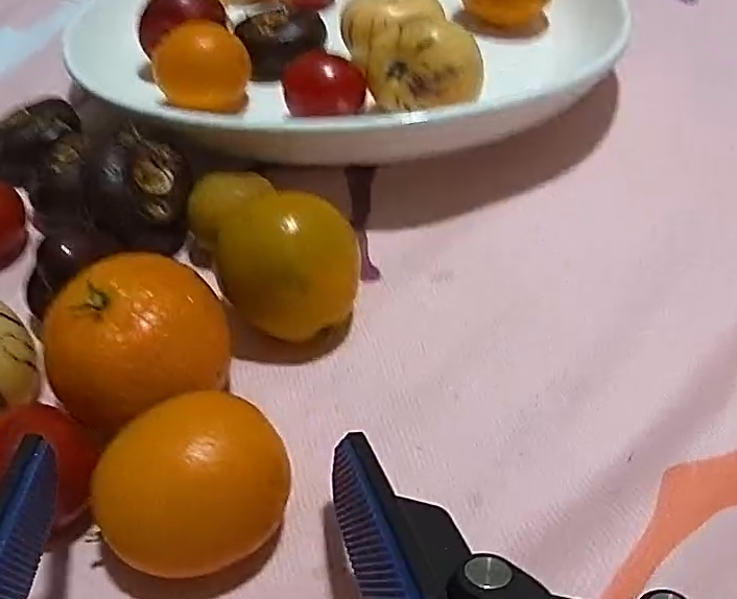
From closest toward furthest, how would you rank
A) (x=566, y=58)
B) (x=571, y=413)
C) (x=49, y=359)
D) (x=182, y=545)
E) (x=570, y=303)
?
(x=182, y=545) < (x=49, y=359) < (x=571, y=413) < (x=570, y=303) < (x=566, y=58)

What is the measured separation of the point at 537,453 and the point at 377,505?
2.37 inches

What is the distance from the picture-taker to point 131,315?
131 millimetres

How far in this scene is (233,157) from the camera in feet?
0.675

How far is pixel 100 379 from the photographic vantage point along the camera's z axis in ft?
0.415

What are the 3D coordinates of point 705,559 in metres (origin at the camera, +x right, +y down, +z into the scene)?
(0.078, 0.055, 0.120)

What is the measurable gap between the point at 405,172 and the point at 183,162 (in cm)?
7.7

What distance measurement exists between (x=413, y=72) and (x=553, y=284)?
0.082 metres

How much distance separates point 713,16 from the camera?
13.27 inches

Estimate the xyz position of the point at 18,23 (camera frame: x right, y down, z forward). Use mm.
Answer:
(-215, -180, 339)

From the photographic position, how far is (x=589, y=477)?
0.140m

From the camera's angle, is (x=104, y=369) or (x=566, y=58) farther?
(x=566, y=58)

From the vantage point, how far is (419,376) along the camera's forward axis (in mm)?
164

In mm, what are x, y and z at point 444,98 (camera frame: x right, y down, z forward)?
(27, -65, 207)

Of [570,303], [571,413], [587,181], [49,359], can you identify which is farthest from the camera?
[587,181]

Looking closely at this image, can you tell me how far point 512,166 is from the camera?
0.740 feet

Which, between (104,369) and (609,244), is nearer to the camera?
(104,369)

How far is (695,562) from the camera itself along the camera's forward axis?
12.0 centimetres

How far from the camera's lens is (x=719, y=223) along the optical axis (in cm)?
20.0

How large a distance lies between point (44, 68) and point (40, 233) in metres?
0.152

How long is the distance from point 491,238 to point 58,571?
153mm

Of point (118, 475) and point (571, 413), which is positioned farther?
point (571, 413)

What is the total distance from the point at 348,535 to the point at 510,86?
19.9 centimetres
